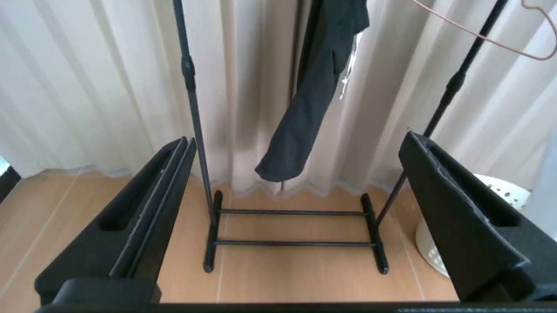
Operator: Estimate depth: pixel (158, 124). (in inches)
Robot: 48.8 in
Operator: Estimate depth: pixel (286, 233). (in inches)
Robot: 53.5 in
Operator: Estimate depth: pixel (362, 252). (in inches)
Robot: 51.5 in
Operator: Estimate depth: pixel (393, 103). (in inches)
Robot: 43.5 in
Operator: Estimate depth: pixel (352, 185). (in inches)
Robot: 60.2 in
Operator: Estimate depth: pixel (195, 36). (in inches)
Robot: 37.5 in
